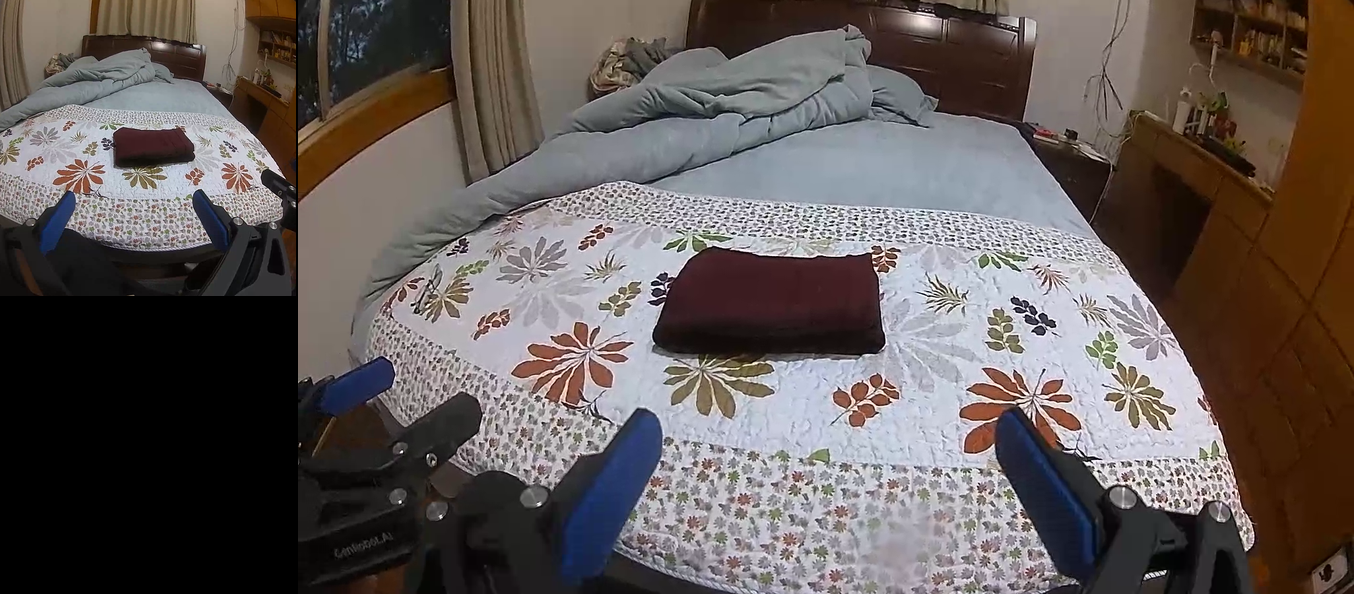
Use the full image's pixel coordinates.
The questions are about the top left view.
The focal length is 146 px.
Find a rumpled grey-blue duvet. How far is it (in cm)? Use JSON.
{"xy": [91, 82], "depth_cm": 108.1}
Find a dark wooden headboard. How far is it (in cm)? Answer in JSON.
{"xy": [177, 56], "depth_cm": 170.9}
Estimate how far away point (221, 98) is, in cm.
178.6
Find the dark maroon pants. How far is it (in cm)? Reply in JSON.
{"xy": [153, 146], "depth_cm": 55.2}
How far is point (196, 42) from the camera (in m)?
1.521
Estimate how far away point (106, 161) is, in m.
0.545
